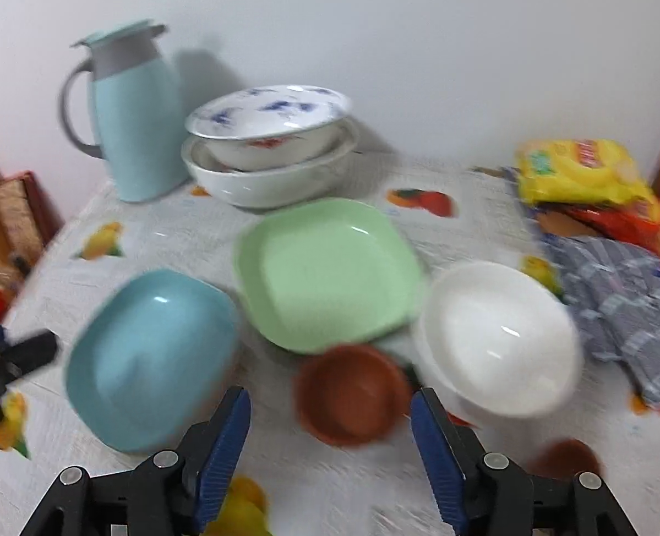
Point (552, 522) is how far from the camera?
[1] 5.1 centimeters
[2] 1.1 centimeters
[3] 2.4 centimeters
[1] 5.1 centimeters
Point (203, 122) is how far from the camera?
[1] 35.4 centimeters
[2] 17.7 centimeters
[1] 35.4 centimeters
Point (561, 343) is how far from the camera?
[1] 76.9 centimeters
[2] 30.5 centimeters
[3] 19.2 centimeters
[4] 48.4 centimeters
[3] 19.2 centimeters
